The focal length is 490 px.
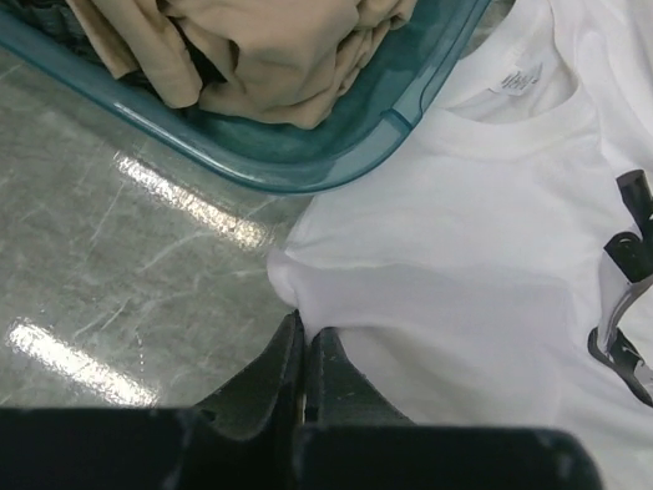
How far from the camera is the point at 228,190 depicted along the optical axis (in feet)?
1.047

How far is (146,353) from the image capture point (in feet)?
0.998

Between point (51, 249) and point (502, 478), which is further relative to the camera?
point (51, 249)

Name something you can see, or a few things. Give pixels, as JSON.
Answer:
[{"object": "white t-shirt", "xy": [484, 279]}]

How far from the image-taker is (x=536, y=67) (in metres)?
0.366

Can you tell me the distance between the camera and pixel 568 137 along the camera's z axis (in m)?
0.350

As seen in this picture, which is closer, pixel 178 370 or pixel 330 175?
pixel 330 175

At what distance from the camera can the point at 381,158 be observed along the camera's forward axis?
0.838 ft

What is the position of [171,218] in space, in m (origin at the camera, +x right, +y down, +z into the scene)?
(-0.098, -0.016, 0.312)

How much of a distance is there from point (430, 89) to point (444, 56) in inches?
0.76

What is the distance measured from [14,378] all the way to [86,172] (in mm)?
132

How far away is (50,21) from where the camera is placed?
0.828ft

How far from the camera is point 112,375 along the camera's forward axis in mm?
300

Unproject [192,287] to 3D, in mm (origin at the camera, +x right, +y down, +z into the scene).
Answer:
(-86, 27, 312)

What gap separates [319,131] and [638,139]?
25.4cm

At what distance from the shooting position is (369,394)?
86mm

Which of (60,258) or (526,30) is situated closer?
(60,258)

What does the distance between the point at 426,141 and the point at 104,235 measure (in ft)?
0.697
